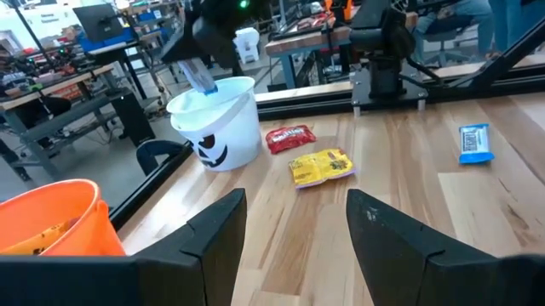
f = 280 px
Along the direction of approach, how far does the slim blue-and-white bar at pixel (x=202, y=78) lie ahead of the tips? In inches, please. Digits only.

13.6

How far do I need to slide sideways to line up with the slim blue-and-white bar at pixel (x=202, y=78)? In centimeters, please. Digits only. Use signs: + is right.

-12.3

